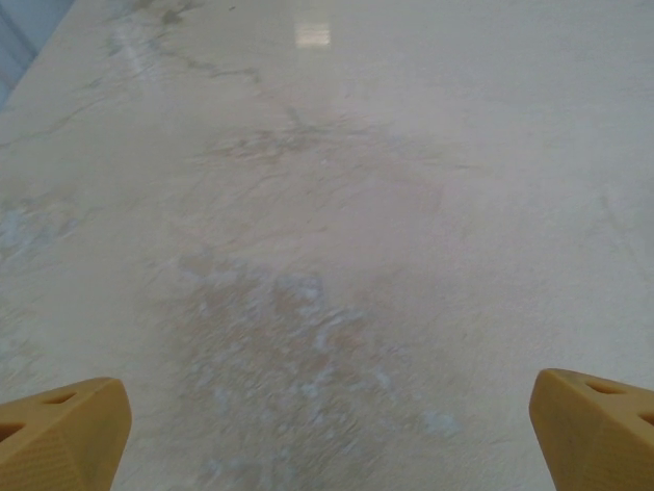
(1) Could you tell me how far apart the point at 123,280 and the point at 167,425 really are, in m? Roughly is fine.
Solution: I'd say 0.07 m.
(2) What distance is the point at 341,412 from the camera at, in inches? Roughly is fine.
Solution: It's roughly 6 in from the lens.
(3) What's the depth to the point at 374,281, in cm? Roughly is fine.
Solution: It's 19 cm away.
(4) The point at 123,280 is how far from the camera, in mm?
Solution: That's 198 mm.
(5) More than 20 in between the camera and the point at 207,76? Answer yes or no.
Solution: No
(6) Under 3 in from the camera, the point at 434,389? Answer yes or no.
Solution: No
